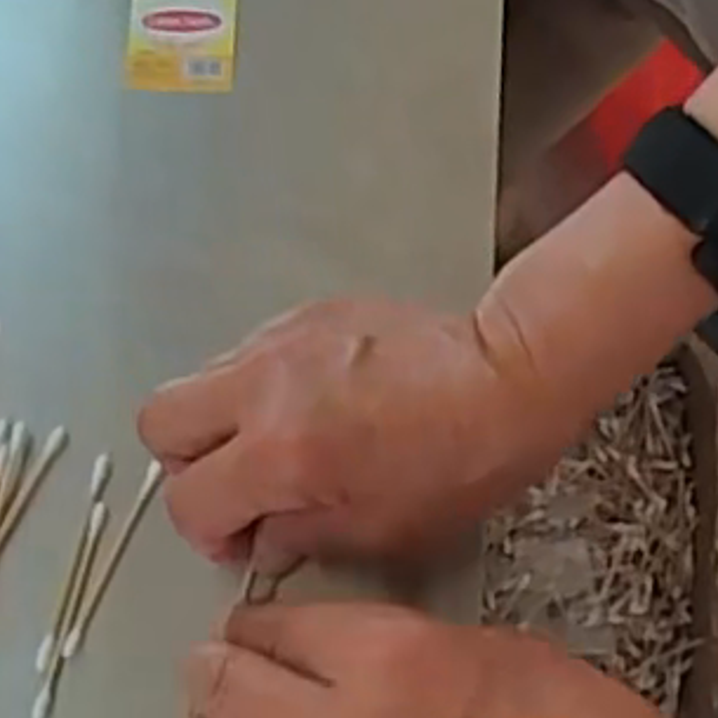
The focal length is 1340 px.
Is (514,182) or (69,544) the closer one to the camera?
(69,544)

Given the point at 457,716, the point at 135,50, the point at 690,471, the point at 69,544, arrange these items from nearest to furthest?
the point at 457,716
the point at 69,544
the point at 135,50
the point at 690,471

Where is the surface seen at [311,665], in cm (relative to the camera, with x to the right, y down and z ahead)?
(-1.2, 8.2, 36.4)

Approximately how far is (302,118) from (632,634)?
0.470 metres

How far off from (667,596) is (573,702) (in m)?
0.526

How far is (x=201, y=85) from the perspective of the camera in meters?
0.505

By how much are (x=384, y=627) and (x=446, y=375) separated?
74 millimetres

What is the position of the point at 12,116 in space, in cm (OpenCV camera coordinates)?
(-12.5, -8.8, 50.3)

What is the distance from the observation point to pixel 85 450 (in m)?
0.464

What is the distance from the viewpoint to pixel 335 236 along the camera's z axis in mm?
484

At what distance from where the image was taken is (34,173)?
49.8cm

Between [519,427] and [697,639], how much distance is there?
0.531 metres

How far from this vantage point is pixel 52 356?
47.7 centimetres

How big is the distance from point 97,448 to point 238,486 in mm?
92

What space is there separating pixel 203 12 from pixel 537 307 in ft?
0.678

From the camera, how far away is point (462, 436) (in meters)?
0.373

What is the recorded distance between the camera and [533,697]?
344 millimetres

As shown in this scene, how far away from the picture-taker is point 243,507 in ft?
1.286

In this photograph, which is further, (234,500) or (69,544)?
(69,544)

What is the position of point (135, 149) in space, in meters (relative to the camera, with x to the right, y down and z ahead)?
(-0.080, -0.076, 0.497)

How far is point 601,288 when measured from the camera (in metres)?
0.369

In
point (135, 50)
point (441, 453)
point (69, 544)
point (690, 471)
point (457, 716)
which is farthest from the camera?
point (690, 471)

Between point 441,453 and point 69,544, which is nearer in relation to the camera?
point 441,453
